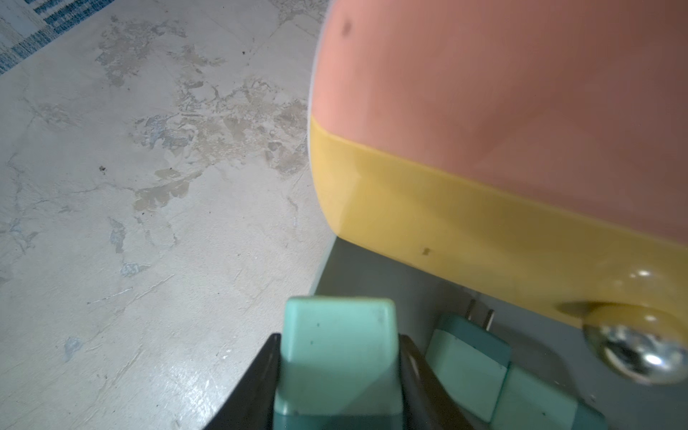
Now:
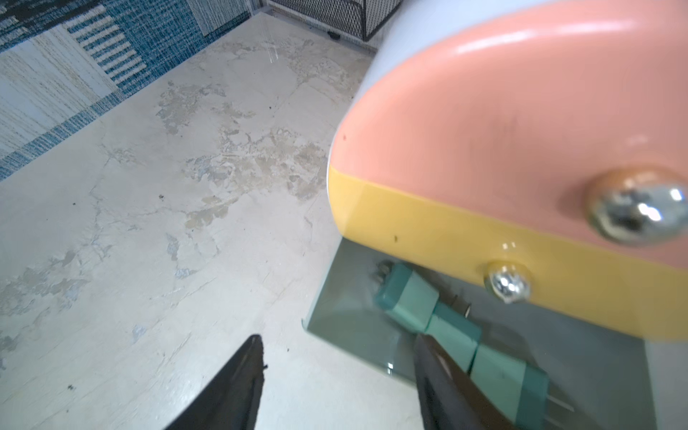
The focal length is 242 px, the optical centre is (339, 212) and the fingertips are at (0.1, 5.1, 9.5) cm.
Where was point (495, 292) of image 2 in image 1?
[609, 356]
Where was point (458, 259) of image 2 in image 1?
[537, 290]
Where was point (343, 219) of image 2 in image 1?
[335, 213]
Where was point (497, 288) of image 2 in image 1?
[617, 353]
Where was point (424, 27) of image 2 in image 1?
out of view
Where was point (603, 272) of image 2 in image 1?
out of view
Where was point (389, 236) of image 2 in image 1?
[415, 247]
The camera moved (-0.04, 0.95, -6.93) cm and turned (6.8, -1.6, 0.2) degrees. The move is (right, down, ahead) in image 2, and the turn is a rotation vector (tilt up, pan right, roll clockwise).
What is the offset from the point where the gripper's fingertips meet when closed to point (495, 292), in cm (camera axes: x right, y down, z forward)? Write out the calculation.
Match in image 1: (609, 356)
Lens distortion: small
Corrected for the turn = (609, 356) rotated by (-6.8, 1.6, -0.2) degrees = (650, 403)
Disparity in x = 650 - 495 = 155 px
Pixels from centre = 650 - 339 = 311 px
Depth = (focal length × move right - pixels from centre × move ahead) / disparity = (242 × (-0.04) - 311 × (-6.93)) / 155 = (-9.68 - (-2155.23)) / 155 = 2145.55 / 155 = 13.8 cm
Right of the camera ≈ 8.9 cm
Down from the camera ≈ 4.3 cm
Offset = (right, down, depth) - fingertips = (8.9, 4.3, 13.8) - (0.1, 5.1, 9.5) = (8.8, -0.8, 4.3) cm
Would closing now pinch that exact spot? no
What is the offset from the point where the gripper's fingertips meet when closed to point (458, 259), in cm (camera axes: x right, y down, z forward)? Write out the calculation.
Match in image 1: (537, 290)
Lens distortion: small
Corrected for the turn = (537, 290) rotated by (-6.8, 1.6, -0.2) degrees = (559, 325)
Disparity in x = 559 - 458 = 101 px
Pixels from centre = 559 - 339 = 220 px
Depth = (focal length × move right - pixels from centre × move ahead) / disparity = (242 × (-0.04) - 220 × (-6.93)) / 101 = (-9.68 - (-1524.6)) / 101 = 1514.92 / 101 = 15.0 cm
Right of the camera ≈ 7.4 cm
Down from the camera ≈ 2.7 cm
Offset = (right, down, depth) - fingertips = (7.4, 2.7, 15.0) - (0.1, 5.1, 9.5) = (7.3, -2.4, 5.5) cm
Would closing now pinch that exact spot? no
